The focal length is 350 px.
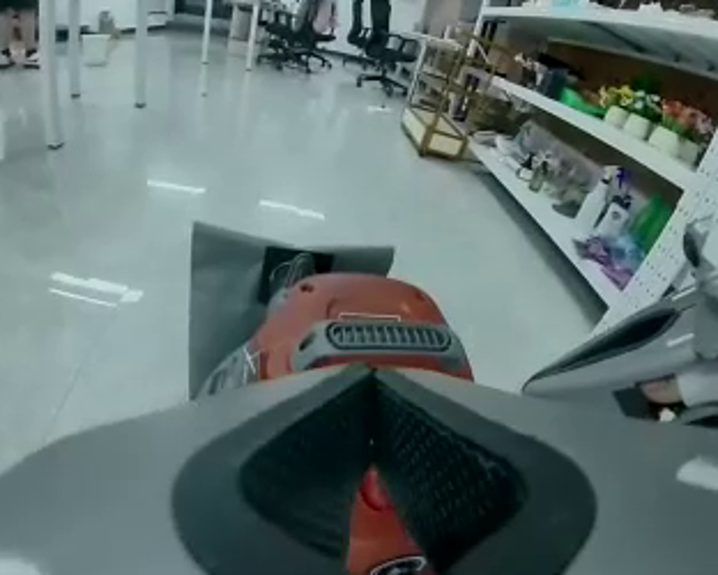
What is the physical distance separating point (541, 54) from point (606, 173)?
119.5 centimetres

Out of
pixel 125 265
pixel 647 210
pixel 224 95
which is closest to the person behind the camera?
pixel 125 265

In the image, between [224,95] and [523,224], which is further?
[224,95]

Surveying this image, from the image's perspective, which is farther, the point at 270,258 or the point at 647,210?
the point at 647,210

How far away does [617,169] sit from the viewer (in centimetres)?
109.6

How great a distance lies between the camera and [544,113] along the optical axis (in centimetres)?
204.7

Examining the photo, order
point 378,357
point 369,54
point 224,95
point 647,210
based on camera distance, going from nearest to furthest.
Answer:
point 378,357
point 647,210
point 224,95
point 369,54

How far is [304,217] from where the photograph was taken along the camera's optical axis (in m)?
1.233

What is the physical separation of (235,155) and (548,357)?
1.487 m

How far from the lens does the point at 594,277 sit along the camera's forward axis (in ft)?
3.428

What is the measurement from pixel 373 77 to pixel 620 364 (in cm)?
421.6

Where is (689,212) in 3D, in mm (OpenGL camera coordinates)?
(874, 146, -695)

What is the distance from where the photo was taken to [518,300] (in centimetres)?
114.2

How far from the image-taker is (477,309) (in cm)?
106.6

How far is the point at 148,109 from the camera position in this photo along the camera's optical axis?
168.1cm

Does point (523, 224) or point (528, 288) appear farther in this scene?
point (523, 224)

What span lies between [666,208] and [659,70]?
0.755 m

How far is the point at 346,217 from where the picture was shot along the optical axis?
129.7cm

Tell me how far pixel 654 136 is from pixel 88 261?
6.247ft

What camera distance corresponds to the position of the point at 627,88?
1.083 meters

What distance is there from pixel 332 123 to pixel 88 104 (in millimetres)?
1581

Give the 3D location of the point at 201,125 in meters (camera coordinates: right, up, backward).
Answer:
(-0.881, 0.855, -1.660)

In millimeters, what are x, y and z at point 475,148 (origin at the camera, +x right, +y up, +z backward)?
(717, 828, -1923)
